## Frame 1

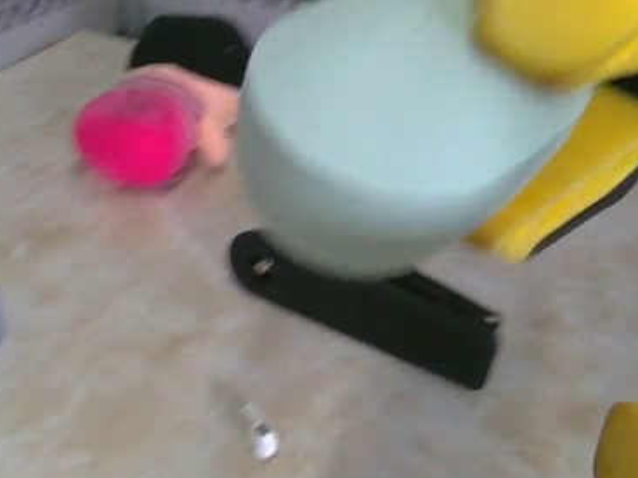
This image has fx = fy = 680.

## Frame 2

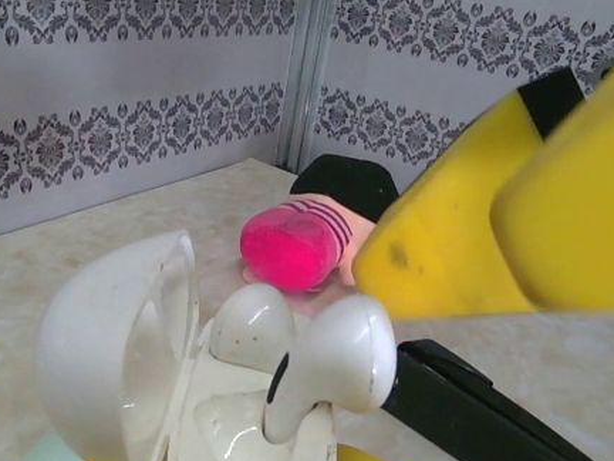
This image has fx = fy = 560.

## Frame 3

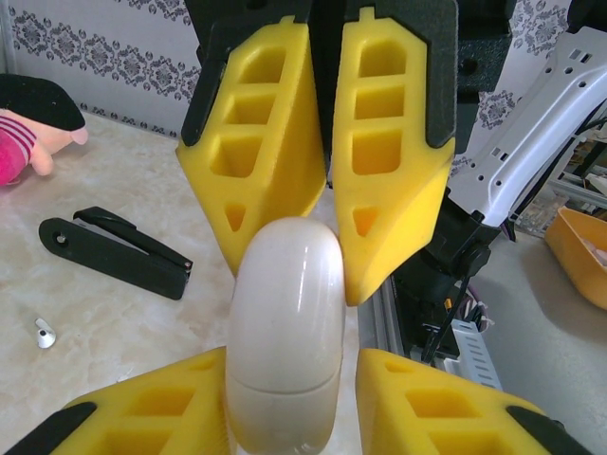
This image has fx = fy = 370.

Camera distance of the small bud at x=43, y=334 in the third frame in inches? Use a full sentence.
From the lens, the small bud at x=43, y=334 in the third frame is about 12.1 in away.
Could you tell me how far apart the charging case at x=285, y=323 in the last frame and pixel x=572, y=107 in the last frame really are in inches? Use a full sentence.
distance from the charging case at x=285, y=323 in the last frame to pixel x=572, y=107 in the last frame is roughly 15.6 in
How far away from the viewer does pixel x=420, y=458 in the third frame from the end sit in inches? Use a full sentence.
Relative to the camera, pixel x=420, y=458 in the third frame from the end sits at a depth of 13.1 in.
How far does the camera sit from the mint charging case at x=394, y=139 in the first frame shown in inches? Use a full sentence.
From the lens, the mint charging case at x=394, y=139 in the first frame shown is about 3.5 in away.
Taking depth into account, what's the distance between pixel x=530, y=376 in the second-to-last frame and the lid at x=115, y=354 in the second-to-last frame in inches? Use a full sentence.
The 3D distance between pixel x=530, y=376 in the second-to-last frame and the lid at x=115, y=354 in the second-to-last frame comes to 17.6 in.
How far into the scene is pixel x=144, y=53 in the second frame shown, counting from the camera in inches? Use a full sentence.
Along the camera's viewing axis, pixel x=144, y=53 in the second frame shown is 22.9 in out.
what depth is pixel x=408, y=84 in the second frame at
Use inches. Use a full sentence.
Pixel x=408, y=84 in the second frame has a depth from the camera of 29.7 in.
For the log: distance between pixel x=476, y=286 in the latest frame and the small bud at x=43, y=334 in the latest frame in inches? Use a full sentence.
The small bud at x=43, y=334 in the latest frame lies at a distance from pixel x=476, y=286 in the latest frame of about 21.8 in.
